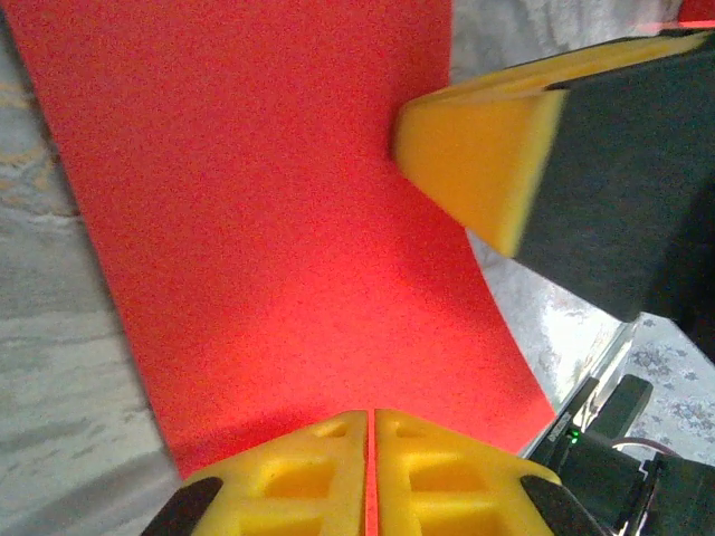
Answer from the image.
Question: Quick one: the surface at column 584, row 343 or the red sheet located at column 258, row 213, which is farther out from the camera?
Answer: the surface at column 584, row 343

Question: distance from camera to the surface at column 601, row 354?
Answer: about 0.462m

Question: Guess how far the surface at column 621, row 235 is from the lens.
Answer: about 0.090m

Question: Which lies at a shorter distance from the camera: the surface at column 295, row 331 or the surface at column 256, row 199?
Answer: the surface at column 256, row 199

